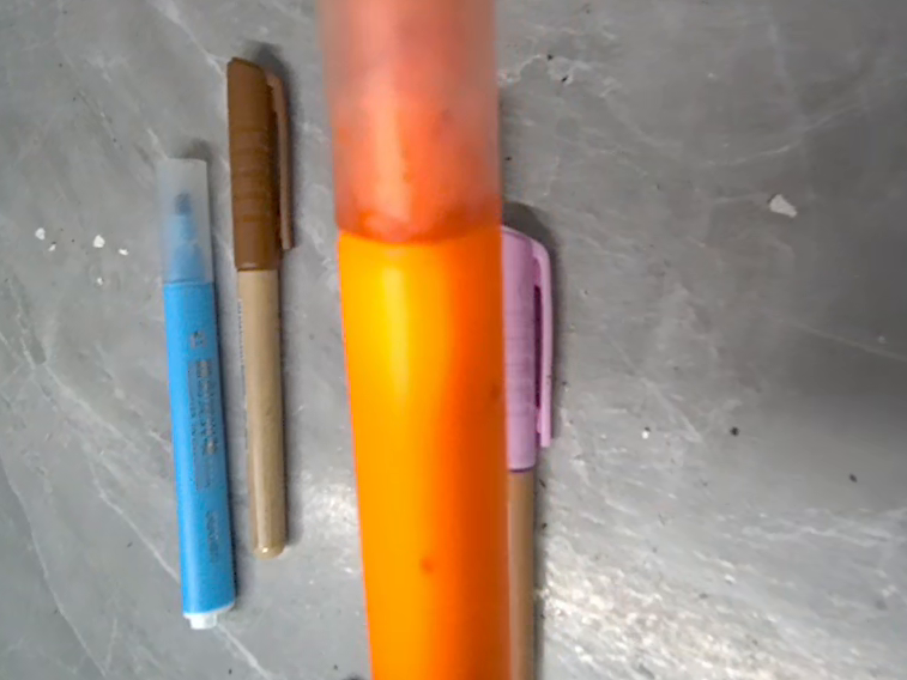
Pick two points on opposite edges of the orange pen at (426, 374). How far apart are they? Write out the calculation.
Actual size ~ 1.3 cm
Opposite edges: (349, 377), (502, 372)
Apparent size = sqrt((502 - 349)**2 + (377 - 372)**2) = 153 px
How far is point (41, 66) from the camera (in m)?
0.281
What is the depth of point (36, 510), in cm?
28.5
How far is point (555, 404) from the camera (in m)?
0.210
